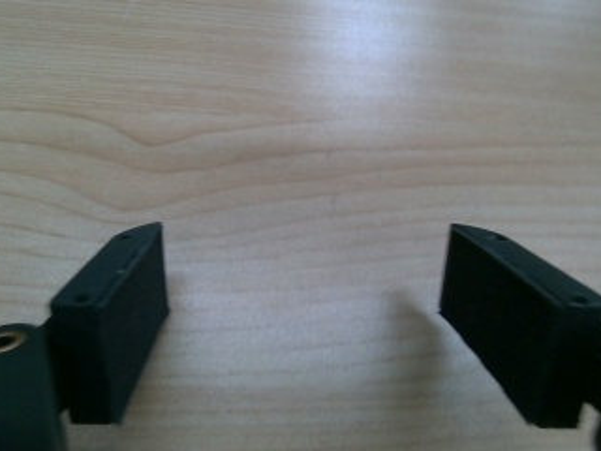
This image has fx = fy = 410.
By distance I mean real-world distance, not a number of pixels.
A straight line from the point at 570,271 to the point at 431,374 would be 5.5 centimeters long.
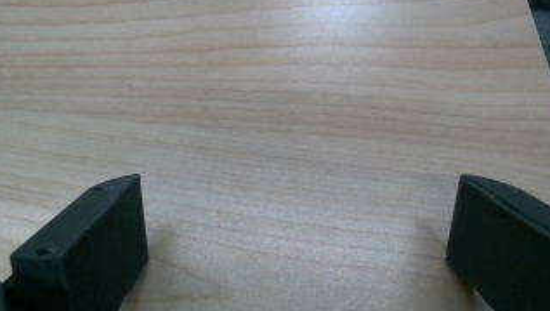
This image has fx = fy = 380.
A straight line from the point at 39,212 to the point at 113,2 would be 9.1 centimeters long.
